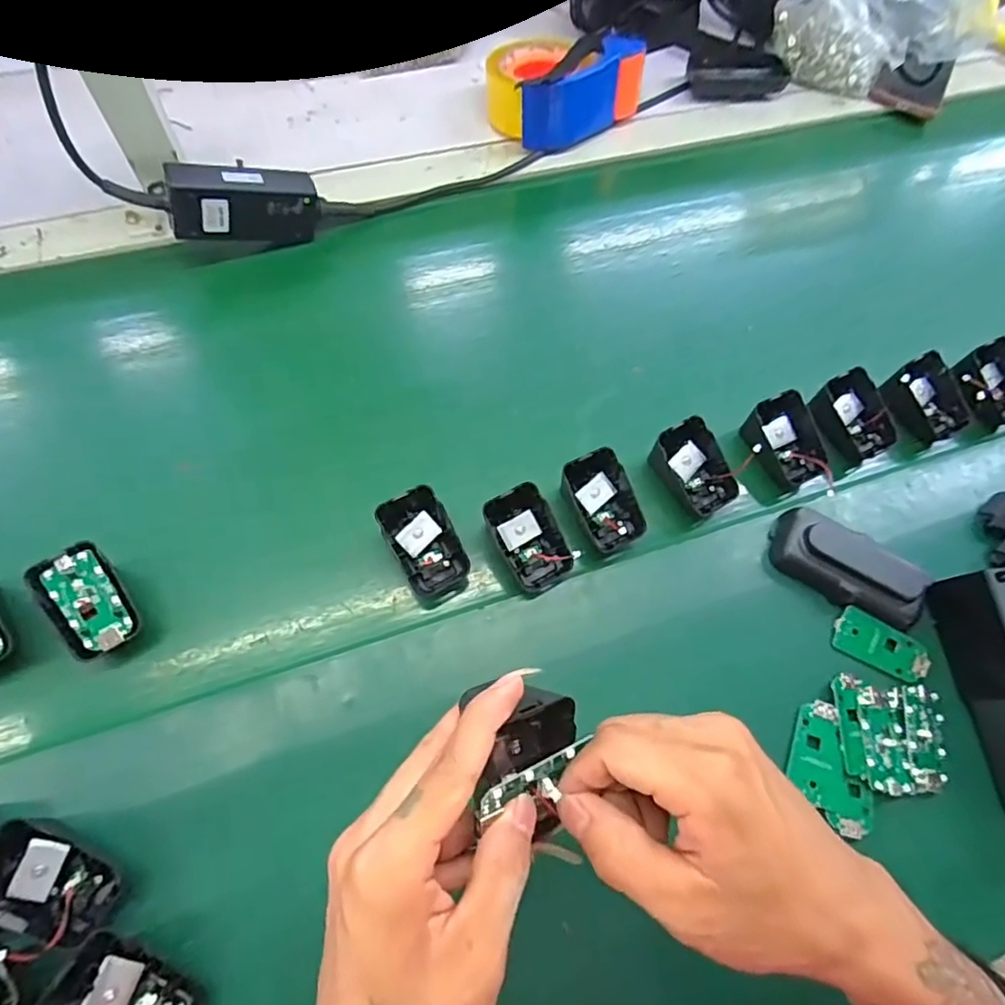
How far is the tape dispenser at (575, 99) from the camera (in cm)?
60.3
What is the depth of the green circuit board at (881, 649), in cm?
41.0
